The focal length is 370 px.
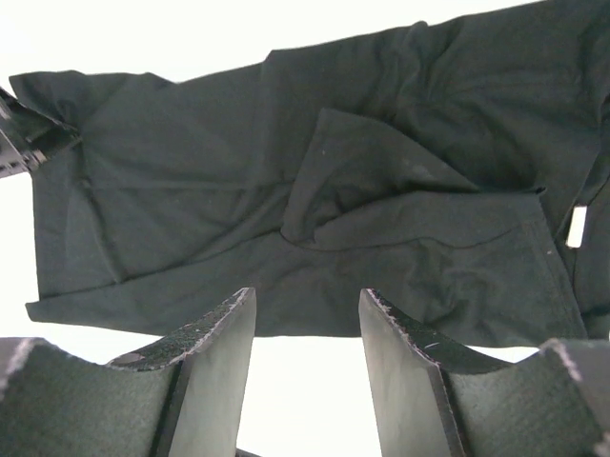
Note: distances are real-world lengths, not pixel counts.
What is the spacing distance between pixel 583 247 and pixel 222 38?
37.5 cm

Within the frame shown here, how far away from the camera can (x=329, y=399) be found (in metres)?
0.445

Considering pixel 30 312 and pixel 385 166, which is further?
pixel 30 312

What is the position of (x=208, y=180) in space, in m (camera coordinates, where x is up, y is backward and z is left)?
(0.056, -0.402, 0.109)

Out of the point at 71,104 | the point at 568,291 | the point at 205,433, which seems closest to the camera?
the point at 205,433

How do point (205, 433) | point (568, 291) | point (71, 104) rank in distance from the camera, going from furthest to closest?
1. point (71, 104)
2. point (568, 291)
3. point (205, 433)

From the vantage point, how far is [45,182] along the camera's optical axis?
451 millimetres

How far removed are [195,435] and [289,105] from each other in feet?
1.037

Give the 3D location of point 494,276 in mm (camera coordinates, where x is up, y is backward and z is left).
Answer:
(-37, -307, -152)

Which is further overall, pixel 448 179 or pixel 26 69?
pixel 26 69

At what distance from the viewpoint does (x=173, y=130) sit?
1.305 feet

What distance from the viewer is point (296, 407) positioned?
463 mm

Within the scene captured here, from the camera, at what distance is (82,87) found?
41.4 centimetres

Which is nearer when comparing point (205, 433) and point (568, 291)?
point (205, 433)

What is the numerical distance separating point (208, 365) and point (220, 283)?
1.118ft

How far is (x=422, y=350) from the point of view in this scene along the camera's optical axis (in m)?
0.077

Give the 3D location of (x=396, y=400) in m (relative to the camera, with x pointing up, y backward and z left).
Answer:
(-0.042, -0.092, -0.022)

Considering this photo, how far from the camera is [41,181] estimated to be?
452 mm

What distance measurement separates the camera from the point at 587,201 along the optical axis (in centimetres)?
27.7

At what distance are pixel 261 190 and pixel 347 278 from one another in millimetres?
124

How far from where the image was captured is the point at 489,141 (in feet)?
0.978

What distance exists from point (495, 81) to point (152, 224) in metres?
0.376

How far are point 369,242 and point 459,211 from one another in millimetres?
81
